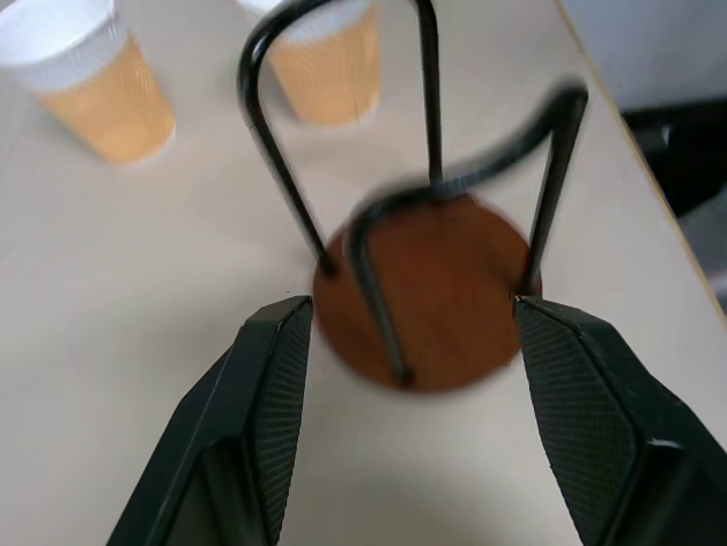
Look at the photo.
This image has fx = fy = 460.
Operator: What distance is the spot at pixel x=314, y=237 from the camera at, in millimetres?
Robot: 215 mm
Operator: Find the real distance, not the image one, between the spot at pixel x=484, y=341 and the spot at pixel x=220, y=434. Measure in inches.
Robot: 6.1 in
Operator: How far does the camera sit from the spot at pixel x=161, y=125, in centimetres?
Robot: 29.8 cm
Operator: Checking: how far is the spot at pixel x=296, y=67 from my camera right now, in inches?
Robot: 9.8 in
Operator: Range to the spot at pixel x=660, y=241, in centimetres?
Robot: 21.7 cm
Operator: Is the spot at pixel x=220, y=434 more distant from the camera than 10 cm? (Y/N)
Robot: N
